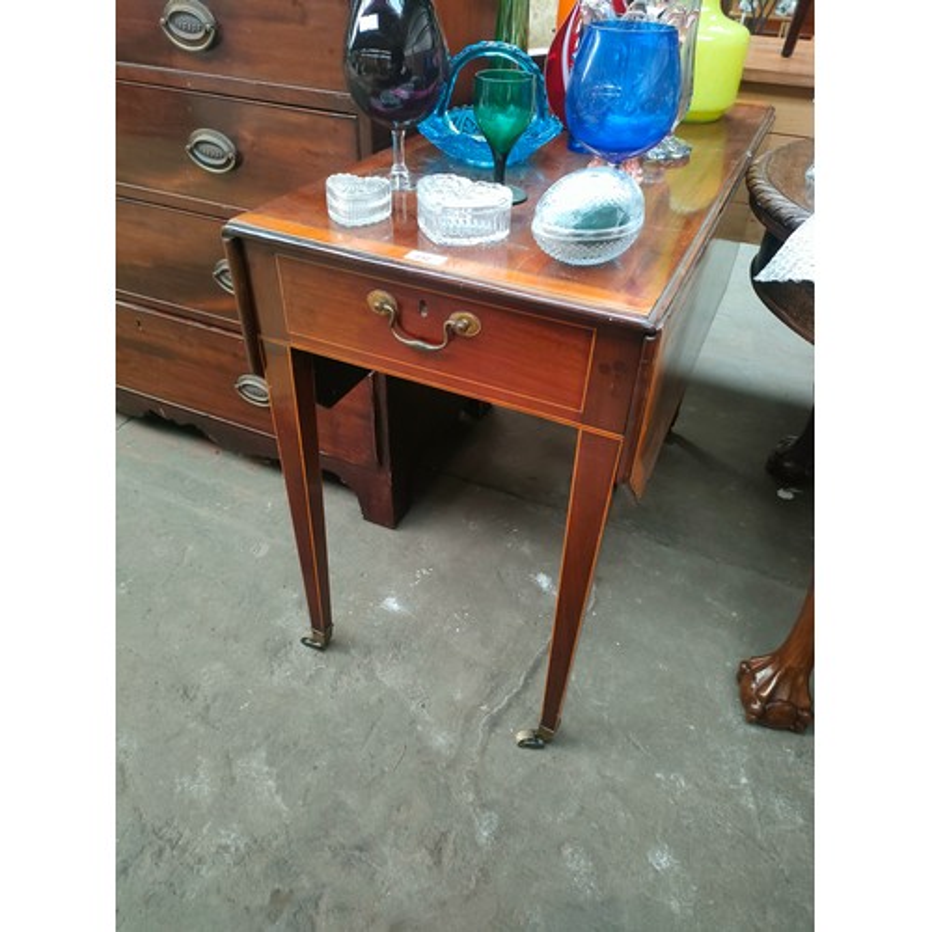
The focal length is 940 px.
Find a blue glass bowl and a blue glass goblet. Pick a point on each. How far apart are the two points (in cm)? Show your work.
Blue glass bowl: pixel (463, 118), depth ≈ 139.8 cm
Blue glass goblet: pixel (623, 88), depth ≈ 116.1 cm
Offset in the image plane ≈ 20.5 cm
Depth offset = 139.8 − 116.1 = 23.7 cm
Total distance = √(offset in the image plane² + depth offset²) = √(20.5² + 23.7²) = 31.3 cm
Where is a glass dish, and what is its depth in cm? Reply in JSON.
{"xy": [589, 217], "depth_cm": 103.2}
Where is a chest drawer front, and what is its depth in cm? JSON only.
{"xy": [422, 317], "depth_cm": 111.1}
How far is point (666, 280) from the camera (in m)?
1.036
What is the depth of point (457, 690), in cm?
155.8
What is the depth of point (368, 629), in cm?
166.2
